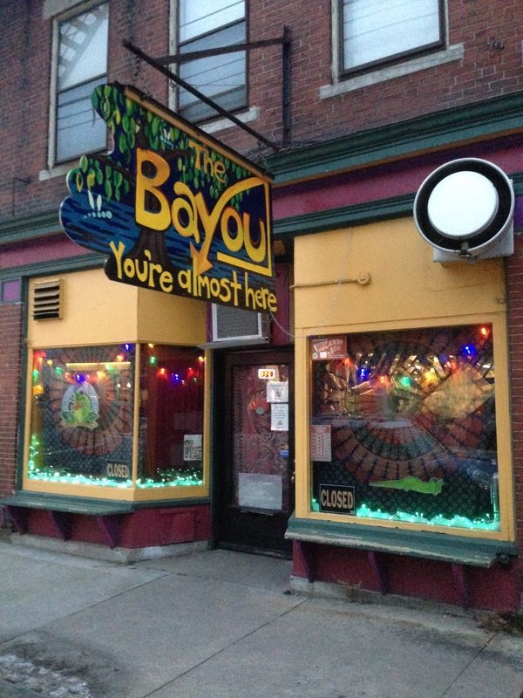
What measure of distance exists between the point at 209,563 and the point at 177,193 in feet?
13.2

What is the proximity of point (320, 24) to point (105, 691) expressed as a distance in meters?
6.15

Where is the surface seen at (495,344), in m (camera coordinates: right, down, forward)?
(1.90, -0.04, 5.13)

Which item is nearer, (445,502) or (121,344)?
(445,502)

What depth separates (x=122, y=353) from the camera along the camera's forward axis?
7.31 meters

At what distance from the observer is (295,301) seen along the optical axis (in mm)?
6215

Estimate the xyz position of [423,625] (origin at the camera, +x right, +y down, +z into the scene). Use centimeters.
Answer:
(125, 214, 490)

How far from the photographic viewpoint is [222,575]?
6.30 m

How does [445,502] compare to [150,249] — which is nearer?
[150,249]

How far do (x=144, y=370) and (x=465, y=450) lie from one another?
364 centimetres

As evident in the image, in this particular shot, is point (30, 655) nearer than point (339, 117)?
Yes

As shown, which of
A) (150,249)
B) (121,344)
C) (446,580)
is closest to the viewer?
(150,249)

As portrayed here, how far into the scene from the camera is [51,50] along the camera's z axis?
28.1ft

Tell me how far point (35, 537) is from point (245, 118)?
551 cm

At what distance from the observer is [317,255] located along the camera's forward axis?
6074 mm

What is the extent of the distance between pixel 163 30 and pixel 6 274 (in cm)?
367

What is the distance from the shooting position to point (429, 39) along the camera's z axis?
5.91 meters

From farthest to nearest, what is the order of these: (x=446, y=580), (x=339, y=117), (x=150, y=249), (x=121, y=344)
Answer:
(x=121, y=344)
(x=339, y=117)
(x=446, y=580)
(x=150, y=249)

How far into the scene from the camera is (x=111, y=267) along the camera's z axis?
398cm

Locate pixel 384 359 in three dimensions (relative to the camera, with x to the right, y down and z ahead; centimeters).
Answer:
(112, 10, 574)

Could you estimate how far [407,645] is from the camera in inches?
179

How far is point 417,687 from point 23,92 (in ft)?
28.0

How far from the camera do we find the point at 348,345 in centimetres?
592
